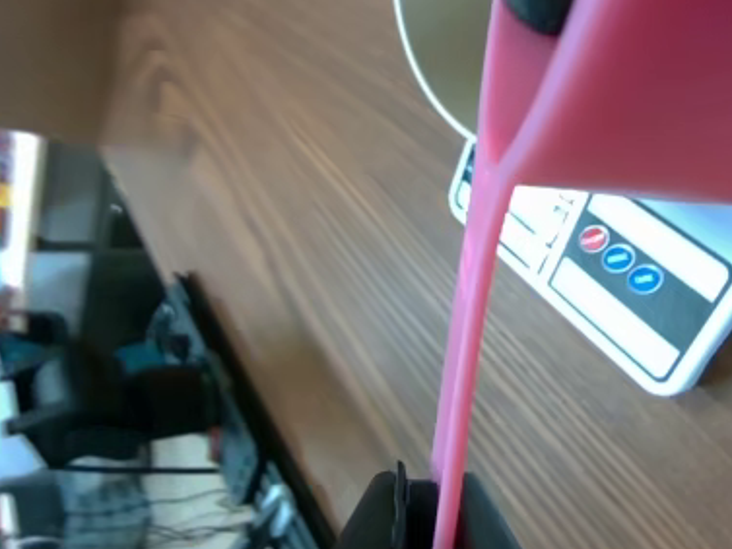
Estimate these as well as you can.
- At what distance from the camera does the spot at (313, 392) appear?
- I'd estimate 46.7cm.
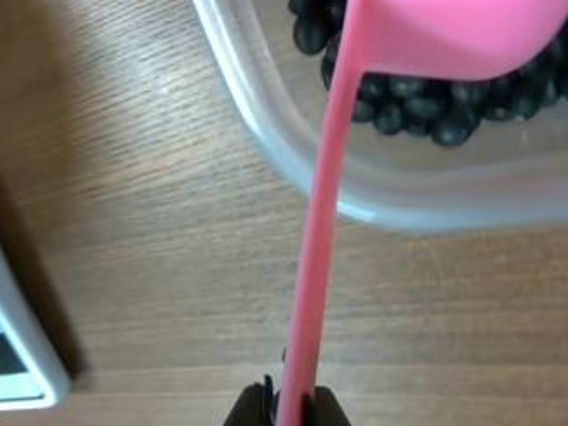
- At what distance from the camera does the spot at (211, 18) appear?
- I'd estimate 11.6cm.
